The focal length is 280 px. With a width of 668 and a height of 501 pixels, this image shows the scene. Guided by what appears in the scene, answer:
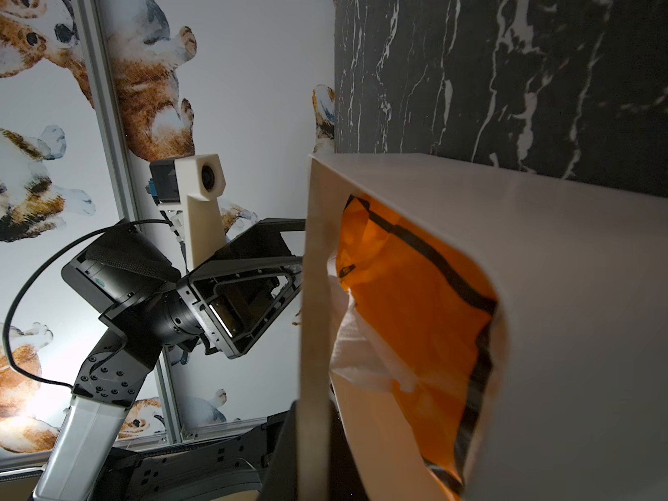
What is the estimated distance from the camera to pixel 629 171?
110 millimetres

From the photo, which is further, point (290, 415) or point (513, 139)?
point (513, 139)

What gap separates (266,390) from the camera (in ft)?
2.399

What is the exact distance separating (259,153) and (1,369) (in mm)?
735

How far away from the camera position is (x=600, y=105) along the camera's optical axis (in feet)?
0.386

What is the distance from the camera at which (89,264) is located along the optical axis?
0.775 feet

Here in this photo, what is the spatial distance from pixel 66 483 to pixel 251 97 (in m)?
0.606

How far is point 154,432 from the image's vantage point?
0.692 meters

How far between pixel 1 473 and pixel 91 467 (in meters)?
0.649

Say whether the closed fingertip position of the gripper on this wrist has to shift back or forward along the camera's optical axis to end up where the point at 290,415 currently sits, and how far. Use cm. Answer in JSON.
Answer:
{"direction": "back", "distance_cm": 2.3}

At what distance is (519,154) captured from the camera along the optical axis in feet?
0.504

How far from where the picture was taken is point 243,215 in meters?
0.598

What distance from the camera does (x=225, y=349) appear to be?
219 millimetres

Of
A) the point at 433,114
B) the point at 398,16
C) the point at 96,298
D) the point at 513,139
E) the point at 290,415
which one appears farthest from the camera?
the point at 398,16

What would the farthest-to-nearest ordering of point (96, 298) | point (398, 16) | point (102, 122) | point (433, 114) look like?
1. point (102, 122)
2. point (398, 16)
3. point (96, 298)
4. point (433, 114)

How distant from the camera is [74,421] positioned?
11.14 inches

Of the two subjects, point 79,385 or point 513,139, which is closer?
point 513,139

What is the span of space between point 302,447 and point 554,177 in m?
0.149

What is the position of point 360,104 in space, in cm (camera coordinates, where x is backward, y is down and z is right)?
(-38.3, -18.3, 3.3)

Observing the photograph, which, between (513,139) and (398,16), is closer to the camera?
(513,139)

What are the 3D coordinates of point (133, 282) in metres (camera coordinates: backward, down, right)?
(-0.249, 0.028, -0.189)

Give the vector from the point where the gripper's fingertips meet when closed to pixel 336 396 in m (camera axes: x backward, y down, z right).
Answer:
(-0.063, 0.025, 0.007)

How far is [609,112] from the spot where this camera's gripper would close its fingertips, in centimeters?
15.1

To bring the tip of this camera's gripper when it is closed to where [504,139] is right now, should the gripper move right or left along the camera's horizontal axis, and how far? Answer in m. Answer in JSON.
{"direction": "right", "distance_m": 0.099}

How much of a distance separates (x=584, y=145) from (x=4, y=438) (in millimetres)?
1126

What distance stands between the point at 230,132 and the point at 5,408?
0.799 m

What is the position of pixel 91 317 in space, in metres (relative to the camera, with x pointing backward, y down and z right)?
(-0.584, 0.139, -0.543)
